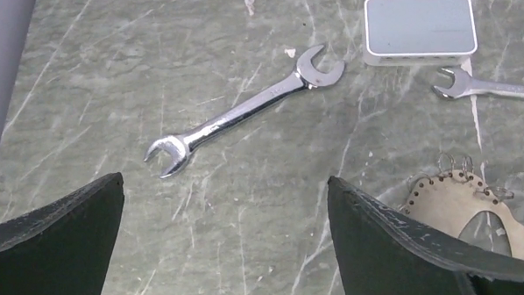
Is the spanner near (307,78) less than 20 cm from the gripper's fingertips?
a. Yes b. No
b
